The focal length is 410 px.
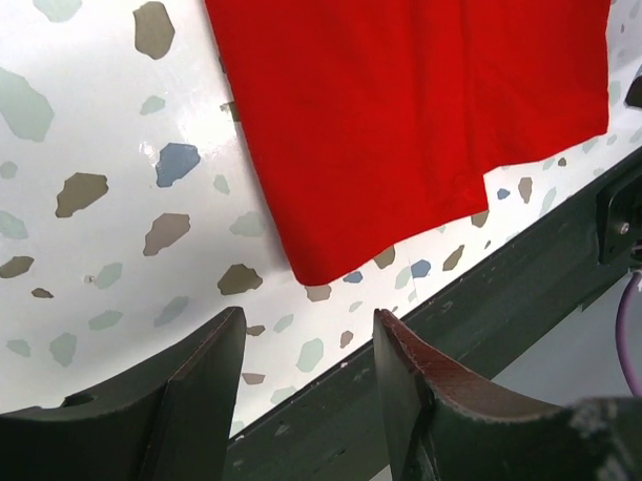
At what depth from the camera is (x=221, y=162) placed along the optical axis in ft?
0.508

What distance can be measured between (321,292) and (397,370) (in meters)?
0.107

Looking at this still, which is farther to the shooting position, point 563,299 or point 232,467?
point 563,299

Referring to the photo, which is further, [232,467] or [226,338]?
[232,467]

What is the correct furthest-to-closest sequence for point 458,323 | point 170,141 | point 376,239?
point 458,323 > point 376,239 > point 170,141

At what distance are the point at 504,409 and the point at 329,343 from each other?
0.528ft

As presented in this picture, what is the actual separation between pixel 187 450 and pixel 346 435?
0.184 meters

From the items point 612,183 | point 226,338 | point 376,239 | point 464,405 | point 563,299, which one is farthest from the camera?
point 563,299

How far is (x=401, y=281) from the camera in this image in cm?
22.9

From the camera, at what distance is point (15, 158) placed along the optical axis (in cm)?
12.4

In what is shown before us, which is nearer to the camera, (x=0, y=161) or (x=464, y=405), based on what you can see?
(x=464, y=405)

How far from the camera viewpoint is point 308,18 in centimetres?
14.8

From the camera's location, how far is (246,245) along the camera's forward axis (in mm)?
173

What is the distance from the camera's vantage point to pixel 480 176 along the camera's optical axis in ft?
0.695

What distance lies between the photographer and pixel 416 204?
20.1 cm

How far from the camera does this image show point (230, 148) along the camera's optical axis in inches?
6.09

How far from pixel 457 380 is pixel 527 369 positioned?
1.004 ft

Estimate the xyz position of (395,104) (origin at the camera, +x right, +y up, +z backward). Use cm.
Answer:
(3.3, 6.0, -17.9)

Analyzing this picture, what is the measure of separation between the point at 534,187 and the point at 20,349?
277 mm

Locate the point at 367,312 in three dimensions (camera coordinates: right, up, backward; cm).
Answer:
(2.5, -4.0, -22.4)

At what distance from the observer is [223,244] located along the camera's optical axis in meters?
0.167

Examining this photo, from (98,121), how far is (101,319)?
0.238 ft

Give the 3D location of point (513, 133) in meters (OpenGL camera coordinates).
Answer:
(0.103, 0.057, -0.218)
